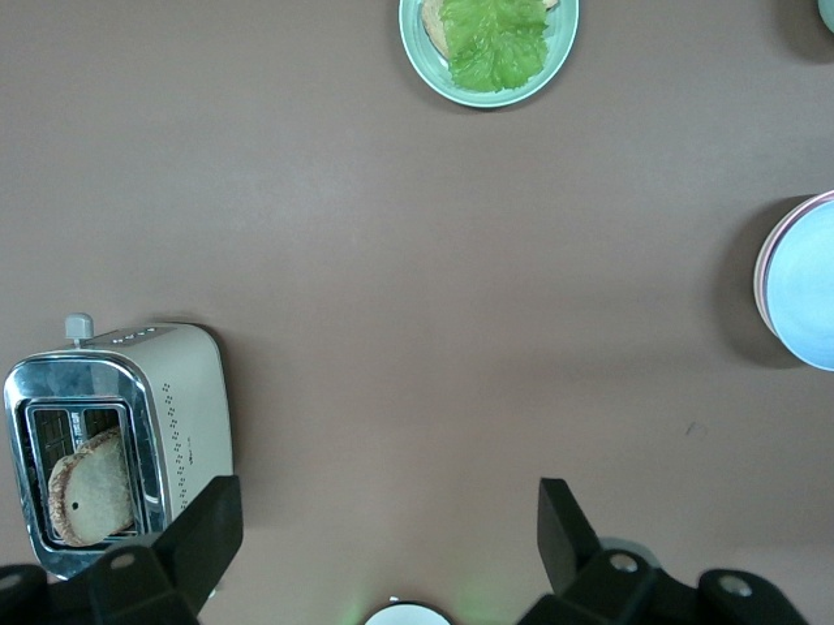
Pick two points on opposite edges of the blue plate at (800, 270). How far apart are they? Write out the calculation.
Physical size ≈ 15.9 cm
Edges: (799, 219), (799, 357)
Size in the image = 357 - 219 = 138 px
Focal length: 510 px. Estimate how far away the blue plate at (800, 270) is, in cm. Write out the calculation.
Distance = focal length * physical size / size in the image = 510 * 15.9 / 138 = 58.8 cm
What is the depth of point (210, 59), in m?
0.59
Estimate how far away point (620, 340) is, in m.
0.63
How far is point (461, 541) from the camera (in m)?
0.69
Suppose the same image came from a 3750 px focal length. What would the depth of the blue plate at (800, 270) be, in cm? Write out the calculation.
Distance = focal length * physical size / size in the image = 3750 * 15.9 / 138 = 432.1 cm
